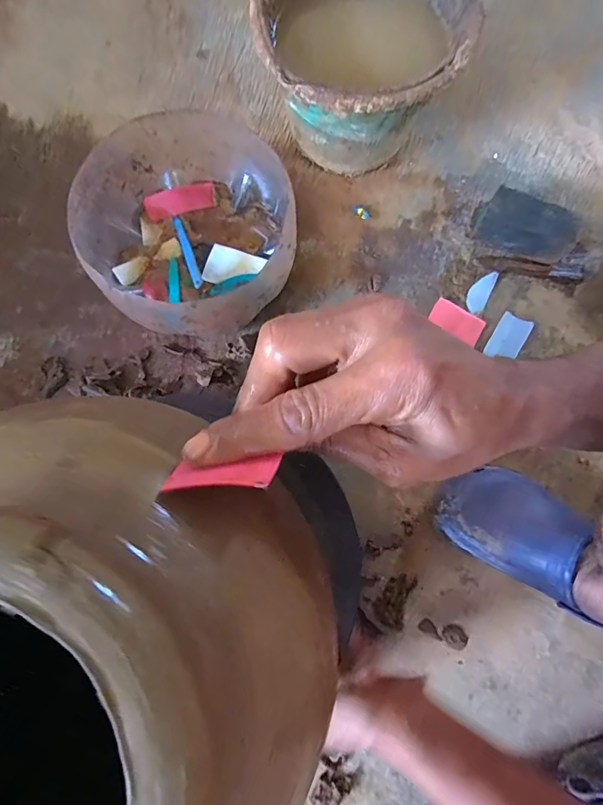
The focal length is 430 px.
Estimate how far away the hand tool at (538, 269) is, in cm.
59.2
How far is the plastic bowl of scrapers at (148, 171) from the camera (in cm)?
52.5
